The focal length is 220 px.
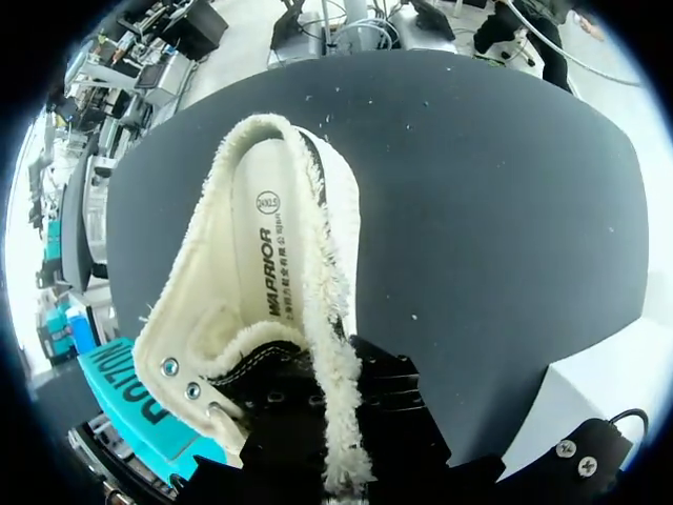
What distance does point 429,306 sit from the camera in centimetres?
18.2

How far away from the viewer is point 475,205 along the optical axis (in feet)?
0.54

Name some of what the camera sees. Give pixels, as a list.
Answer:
- shoe [326,347]

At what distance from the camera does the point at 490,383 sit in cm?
17.7

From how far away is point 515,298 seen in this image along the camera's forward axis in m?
0.17

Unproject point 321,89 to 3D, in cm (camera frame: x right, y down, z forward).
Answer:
(-2.2, -17.1, 17.7)

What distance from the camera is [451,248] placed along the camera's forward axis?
0.569ft

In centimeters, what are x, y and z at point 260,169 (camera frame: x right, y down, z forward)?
(-3.8, -4.1, 9.1)

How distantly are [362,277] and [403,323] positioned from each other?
0.06 metres

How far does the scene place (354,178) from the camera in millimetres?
182

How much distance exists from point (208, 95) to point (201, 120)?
0.148 ft

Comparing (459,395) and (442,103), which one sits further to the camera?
(459,395)

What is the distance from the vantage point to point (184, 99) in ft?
0.69

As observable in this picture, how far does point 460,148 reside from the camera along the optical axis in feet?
0.53

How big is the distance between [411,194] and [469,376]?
192 mm

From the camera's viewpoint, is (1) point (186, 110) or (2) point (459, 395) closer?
(2) point (459, 395)

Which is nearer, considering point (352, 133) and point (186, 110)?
point (352, 133)

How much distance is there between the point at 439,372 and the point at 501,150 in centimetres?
22.6
